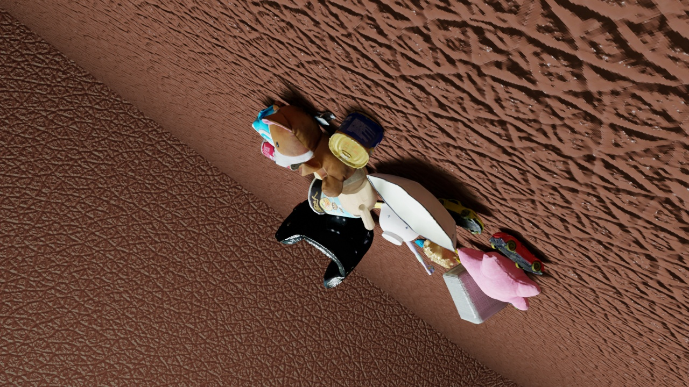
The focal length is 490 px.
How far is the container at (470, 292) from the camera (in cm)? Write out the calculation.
Edges: (442, 275), (492, 315)
Physical size ~ 14.5 cm
Size in pixels = sqrt((492 - 442)**2 + (315 - 275)**2) = 64 px
Depth = focal length * physical size / size in pixels = 490 * 14.5 / 64 = 111.0 cm
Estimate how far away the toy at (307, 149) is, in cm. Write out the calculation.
Edges: (261, 116), (349, 177)
Physical size ~ 20.3 cm
Size in pixels = sqrt((349 - 261)**2 + (177 - 116)**2) = 107 px
Depth = focal length * physical size / size in pixels = 490 * 20.3 / 107 = 93.0 cm
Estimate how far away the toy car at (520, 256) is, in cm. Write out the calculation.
Edges: (492, 234), (543, 271)
Physical size ~ 10.7 cm
Size in pixels = sqrt((543 - 492)**2 + (271 - 234)**2) = 63 px
Depth = focal length * physical size / size in pixels = 490 * 10.7 / 63 = 83.2 cm
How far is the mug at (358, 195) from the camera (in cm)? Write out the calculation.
Edges: (349, 177), (373, 229)
Physical size ~ 12.0 cm
Size in pixels = sqrt((373 - 349)**2 + (229 - 177)**2) = 57 px
Depth = focal length * physical size / size in pixels = 490 * 12.0 / 57 = 103.2 cm
